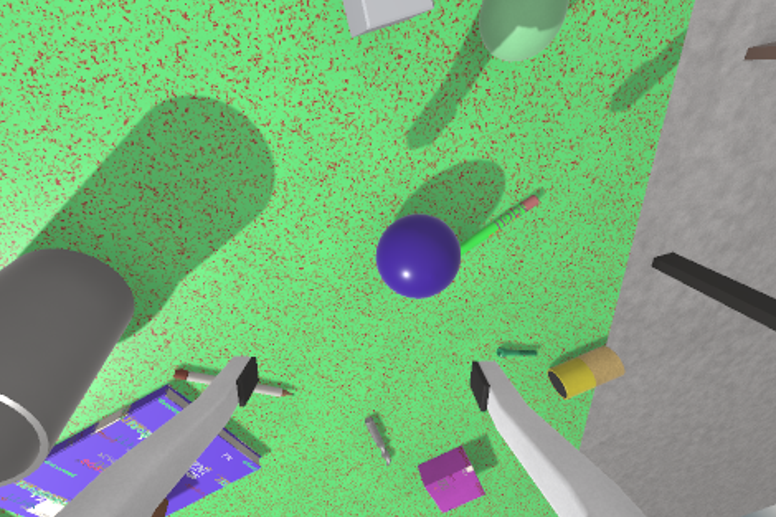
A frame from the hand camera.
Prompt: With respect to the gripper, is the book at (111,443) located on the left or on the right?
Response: Left

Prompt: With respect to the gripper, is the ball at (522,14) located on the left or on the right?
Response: Right

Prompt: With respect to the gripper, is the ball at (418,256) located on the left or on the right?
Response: Right

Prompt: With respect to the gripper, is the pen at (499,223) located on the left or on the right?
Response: Right

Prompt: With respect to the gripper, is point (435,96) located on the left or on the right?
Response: Right

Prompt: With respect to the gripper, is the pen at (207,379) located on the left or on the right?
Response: Left

